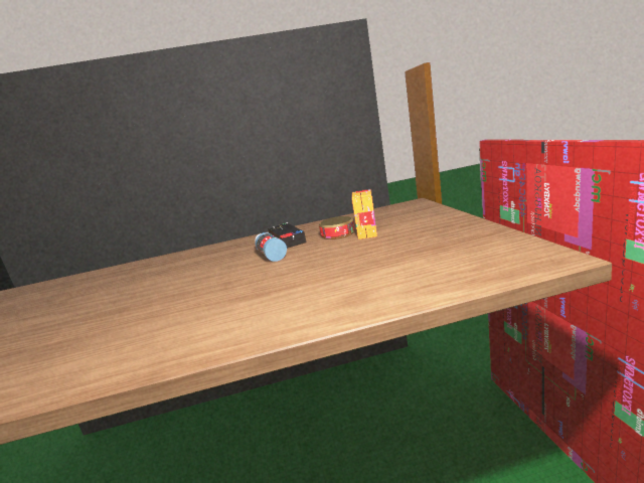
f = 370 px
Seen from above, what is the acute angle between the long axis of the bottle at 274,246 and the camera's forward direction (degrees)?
22
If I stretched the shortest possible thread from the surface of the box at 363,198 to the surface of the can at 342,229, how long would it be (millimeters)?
9
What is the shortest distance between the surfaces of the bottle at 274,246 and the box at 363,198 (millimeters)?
165
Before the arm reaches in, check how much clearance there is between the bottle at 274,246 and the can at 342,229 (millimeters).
109
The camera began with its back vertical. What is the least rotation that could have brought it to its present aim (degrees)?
17
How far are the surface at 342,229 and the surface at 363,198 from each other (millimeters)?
96
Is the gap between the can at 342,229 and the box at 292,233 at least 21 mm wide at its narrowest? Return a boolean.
true
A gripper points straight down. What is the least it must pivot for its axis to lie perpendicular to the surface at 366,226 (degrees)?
90
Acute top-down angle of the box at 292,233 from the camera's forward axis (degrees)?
21
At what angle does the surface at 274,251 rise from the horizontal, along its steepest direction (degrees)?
90
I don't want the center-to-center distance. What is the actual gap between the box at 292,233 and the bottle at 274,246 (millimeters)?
14
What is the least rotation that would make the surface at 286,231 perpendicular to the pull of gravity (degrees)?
1
